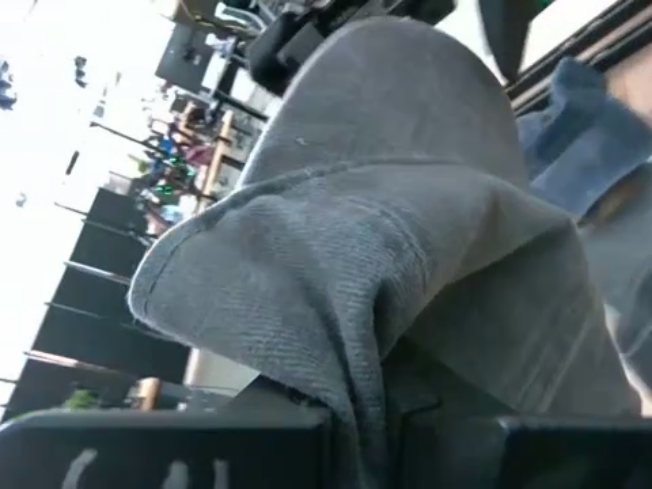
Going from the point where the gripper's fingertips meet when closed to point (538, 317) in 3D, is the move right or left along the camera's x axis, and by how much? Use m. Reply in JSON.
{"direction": "right", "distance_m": 0.056}

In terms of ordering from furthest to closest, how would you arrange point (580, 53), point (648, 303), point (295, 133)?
point (580, 53)
point (648, 303)
point (295, 133)

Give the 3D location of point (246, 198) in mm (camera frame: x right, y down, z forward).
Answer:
(-18, -10, 96)

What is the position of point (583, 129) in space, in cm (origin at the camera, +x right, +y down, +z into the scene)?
(28.0, -12.5, 48.9)

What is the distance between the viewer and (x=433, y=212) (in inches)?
3.77

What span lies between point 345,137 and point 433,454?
0.273ft

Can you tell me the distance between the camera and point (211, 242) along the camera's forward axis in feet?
0.292

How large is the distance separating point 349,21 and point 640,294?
381 millimetres

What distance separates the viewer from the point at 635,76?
0.516m

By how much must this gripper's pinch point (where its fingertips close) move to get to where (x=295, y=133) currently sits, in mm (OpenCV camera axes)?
(-13, -48, 3)

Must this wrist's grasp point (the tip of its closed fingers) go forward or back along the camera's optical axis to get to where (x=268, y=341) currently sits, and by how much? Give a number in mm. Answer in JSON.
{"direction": "back", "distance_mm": 36}

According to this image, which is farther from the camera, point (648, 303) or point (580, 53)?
point (580, 53)

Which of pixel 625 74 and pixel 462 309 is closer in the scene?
pixel 462 309

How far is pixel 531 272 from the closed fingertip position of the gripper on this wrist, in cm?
6.0

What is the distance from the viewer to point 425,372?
0.070 metres

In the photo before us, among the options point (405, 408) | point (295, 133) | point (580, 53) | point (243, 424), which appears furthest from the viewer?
point (580, 53)

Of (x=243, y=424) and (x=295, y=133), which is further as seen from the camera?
(x=295, y=133)

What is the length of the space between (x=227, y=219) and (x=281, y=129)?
0.033 meters

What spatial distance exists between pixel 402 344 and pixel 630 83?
588mm

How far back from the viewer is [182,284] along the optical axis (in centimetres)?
8.5

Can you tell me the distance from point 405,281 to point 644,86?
1.873ft

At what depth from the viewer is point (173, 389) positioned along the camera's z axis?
3.253 m

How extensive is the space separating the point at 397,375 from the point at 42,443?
0.050 metres

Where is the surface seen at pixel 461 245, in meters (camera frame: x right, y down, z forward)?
(0.029, 0.000, 0.097)

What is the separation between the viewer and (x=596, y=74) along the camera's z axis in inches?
20.57

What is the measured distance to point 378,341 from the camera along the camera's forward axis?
80 mm

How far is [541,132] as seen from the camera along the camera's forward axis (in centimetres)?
51.3
